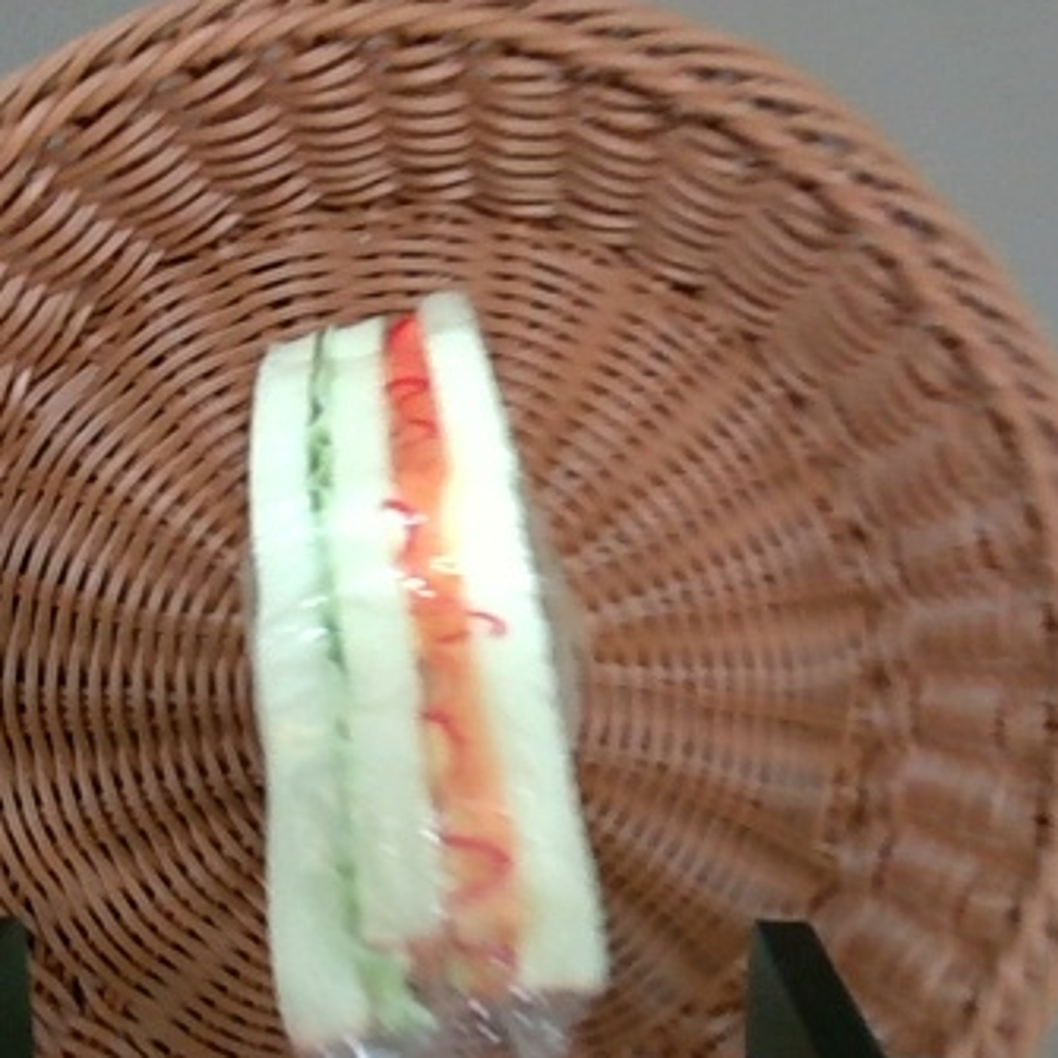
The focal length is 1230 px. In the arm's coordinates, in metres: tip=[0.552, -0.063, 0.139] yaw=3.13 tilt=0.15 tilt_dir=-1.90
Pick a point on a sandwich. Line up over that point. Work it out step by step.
Sandwich: at (412, 724)
Where the gripper would land: (399, 912)
Error right in the image: about 0.002 m
Error up in the image: about 0.025 m
Image right, in the arm's axes = (cos(yaw), sin(yaw)) = (cos(3.13), sin(3.13)) = (-1.000, 0.012)
Image up, in the arm's axes = (-sin(yaw), cos(yaw)) = (-0.012, -1.000)
Move = error right * image right + error up * image up = 0.002 * (-1.000, 0.012) + 0.025 * (-0.012, -1.000) = (-0.002, -0.025) m
New position = tip + move = (0.552, -0.063) + (-0.002, -0.025) = (0.550, -0.088) m
Distance to move = sqrt((-0.002)^2 + (-0.025)^2) = 0.025 m
Lined up before moving (within 0.02 m)? 0.025 >= 0.02, so no
